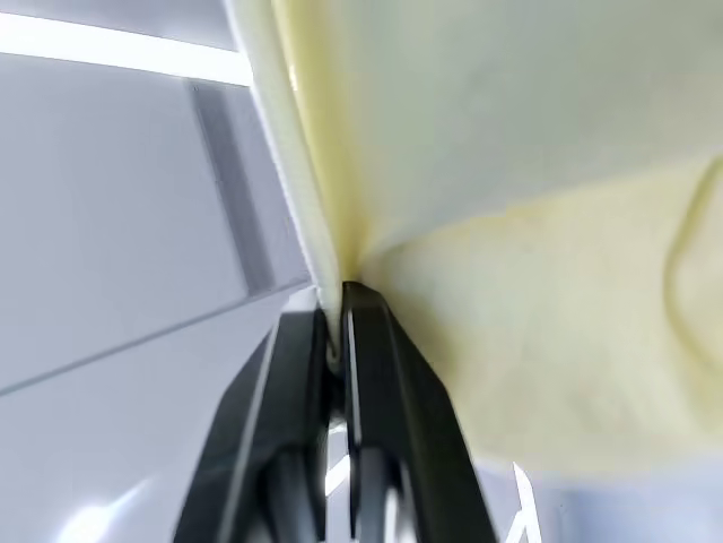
1. depth of point (x=456, y=281)
Tell me briefly.
Around 9.4 centimeters.
2. camera to point (x=456, y=339) distance pls
Tell me briefly.
Estimated at 9.6 centimeters.
3. Assess if point (x=462, y=336) is at a larger distance from the camera than point (x=379, y=329). (Y/N)
Y.
4. Quick one: depth of point (x=288, y=342)? Tell me briefly.
About 6.9 centimeters.
5. closer to camera: point (x=498, y=322) or point (x=372, y=293)? Tell me briefly.
Looks like point (x=372, y=293).
6. Based on this photo, what's the distance between point (x=372, y=293) and point (x=288, y=342)? Tell me briefly.
2.1 centimeters
7. Between point (x=498, y=322) and point (x=456, y=339), what's the distance? Tell me briefly.
Roughly 1.4 centimeters in a straight line.
